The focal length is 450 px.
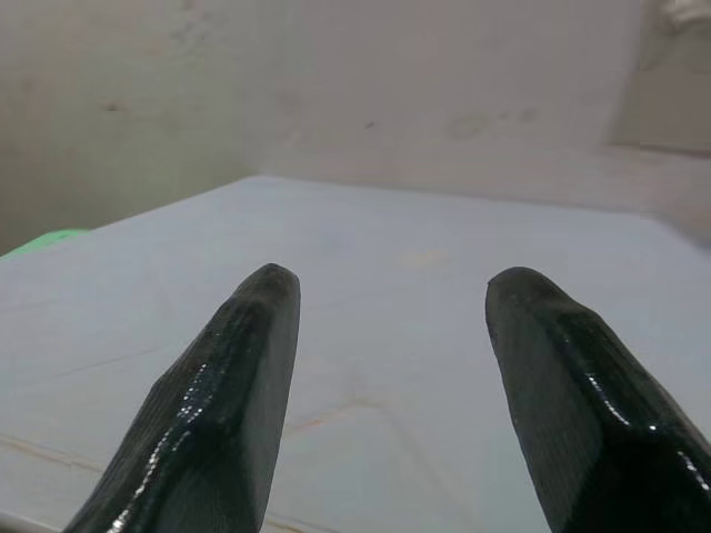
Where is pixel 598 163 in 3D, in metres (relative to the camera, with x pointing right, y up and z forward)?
(0.472, 0.187, 0.867)

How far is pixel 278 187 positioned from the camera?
2.853ft

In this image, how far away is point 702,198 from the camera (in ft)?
2.819

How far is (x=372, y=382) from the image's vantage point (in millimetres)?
305

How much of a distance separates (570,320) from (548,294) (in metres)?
0.010

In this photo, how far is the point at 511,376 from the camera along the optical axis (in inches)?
3.50

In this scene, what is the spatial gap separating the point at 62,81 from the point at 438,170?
2.824 feet

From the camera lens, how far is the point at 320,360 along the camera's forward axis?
0.327 meters

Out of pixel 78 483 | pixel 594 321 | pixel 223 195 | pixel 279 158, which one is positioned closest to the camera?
pixel 594 321

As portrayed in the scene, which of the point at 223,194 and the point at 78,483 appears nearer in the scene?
the point at 78,483

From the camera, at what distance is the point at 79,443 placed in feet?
0.782

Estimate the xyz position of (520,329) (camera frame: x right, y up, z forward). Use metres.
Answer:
(0.031, -0.013, 0.083)

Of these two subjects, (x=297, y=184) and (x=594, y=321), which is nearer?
(x=594, y=321)

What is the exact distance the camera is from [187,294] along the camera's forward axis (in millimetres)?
409

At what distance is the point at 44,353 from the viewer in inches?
12.31

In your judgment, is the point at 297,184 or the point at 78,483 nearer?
the point at 78,483

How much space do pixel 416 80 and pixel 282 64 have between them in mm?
267

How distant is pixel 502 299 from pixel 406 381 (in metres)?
0.229

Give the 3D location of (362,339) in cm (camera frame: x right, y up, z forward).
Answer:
(0.6, -6.3, 35.8)

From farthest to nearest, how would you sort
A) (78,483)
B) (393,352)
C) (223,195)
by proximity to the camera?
1. (223,195)
2. (393,352)
3. (78,483)

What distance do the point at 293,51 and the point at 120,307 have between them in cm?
67.9

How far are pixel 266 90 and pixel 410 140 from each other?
31.3cm

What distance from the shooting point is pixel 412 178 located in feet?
3.006
